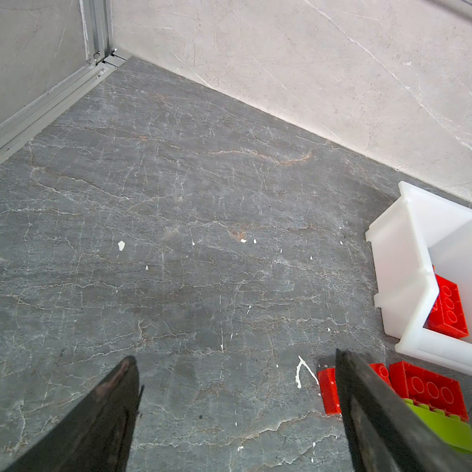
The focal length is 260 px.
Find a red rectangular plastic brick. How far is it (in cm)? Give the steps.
Position in the image: (418, 384)
Opposite edges: (389, 374), (463, 401)
Size in pixels = √((463 - 389)² + (401 - 374)²) = 79 px
Actual size ≈ 7.2 cm
Distance from the camera = focal length · actual size / size in pixels = 260 · 7.2 / 79 = 23.7 cm
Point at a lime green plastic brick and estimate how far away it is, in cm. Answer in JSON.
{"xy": [452, 430], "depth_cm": 22.5}
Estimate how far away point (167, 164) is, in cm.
34.1
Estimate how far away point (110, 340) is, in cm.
21.6
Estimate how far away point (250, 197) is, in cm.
35.1
